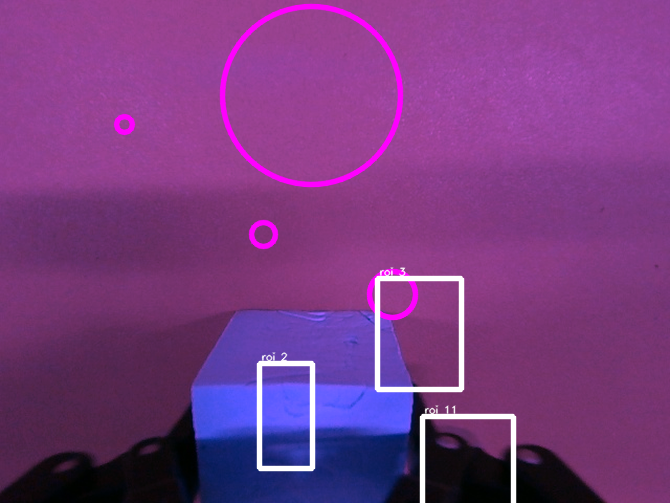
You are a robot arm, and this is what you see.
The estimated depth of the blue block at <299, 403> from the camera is 11 centimetres.
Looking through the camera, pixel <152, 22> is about 14 centimetres away.
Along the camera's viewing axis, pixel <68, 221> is 15 centimetres out.
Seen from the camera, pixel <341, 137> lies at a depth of 15 centimetres.
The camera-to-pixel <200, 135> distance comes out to 15 centimetres.
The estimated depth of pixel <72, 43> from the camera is 14 centimetres.
